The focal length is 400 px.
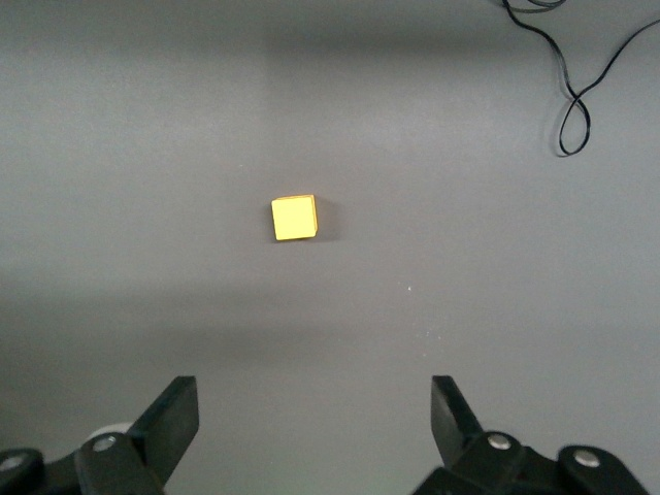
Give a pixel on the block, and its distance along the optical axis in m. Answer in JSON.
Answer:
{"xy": [294, 218], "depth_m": 0.497}

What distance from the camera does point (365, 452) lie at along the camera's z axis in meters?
0.61

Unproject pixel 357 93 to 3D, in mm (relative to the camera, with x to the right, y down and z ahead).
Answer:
(32, -202, 517)

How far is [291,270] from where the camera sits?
0.56 meters

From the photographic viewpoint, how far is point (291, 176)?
21.10 inches

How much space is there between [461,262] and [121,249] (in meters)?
0.48

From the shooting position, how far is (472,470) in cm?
9.3

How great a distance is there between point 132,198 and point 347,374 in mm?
392

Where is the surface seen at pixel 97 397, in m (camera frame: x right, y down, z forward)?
(-0.354, 0.224, 0.596)

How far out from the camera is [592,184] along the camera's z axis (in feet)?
1.76

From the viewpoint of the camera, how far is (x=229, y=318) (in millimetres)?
572

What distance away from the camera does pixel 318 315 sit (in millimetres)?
570

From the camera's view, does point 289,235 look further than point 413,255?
No

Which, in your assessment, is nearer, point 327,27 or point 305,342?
point 327,27

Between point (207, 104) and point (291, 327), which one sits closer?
point (207, 104)

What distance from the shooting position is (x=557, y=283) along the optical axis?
560 mm

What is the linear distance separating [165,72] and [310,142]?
0.21 meters

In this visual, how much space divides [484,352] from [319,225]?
0.993ft
